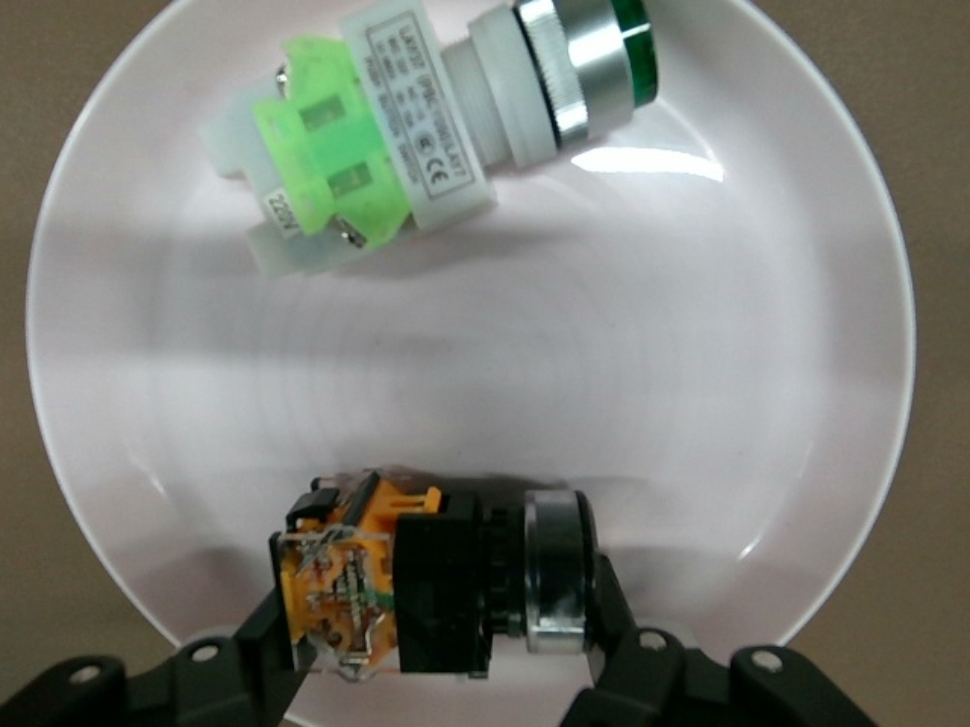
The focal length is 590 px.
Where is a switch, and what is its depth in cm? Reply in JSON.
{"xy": [409, 585], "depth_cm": 11.9}
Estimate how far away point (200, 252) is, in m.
0.133
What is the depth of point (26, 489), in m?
0.155
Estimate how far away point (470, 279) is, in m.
0.133
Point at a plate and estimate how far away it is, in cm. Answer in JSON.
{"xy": [728, 380], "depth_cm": 13.3}
